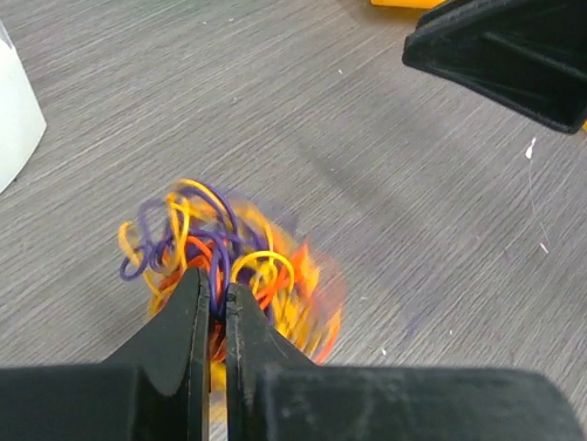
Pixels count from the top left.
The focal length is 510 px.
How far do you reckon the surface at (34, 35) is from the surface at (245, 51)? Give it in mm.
Approximately 145 mm.
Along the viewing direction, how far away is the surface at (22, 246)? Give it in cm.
Approximately 25.4 cm.
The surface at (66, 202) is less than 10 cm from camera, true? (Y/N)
N.
